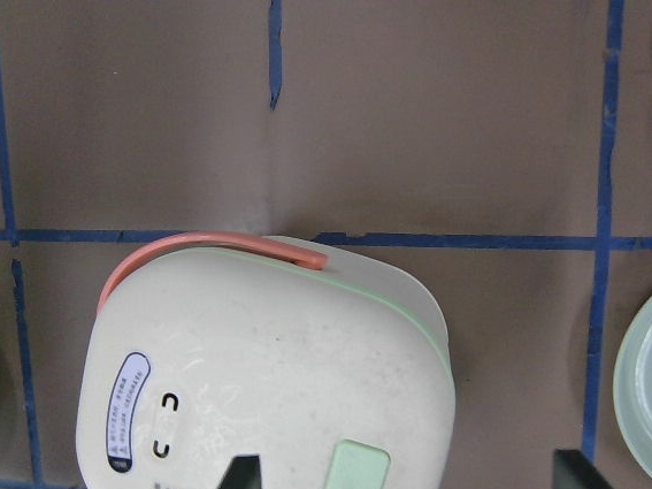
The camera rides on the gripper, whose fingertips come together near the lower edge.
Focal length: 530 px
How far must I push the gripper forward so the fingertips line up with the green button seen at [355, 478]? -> 8.1 centimeters
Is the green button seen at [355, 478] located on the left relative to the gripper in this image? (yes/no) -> yes
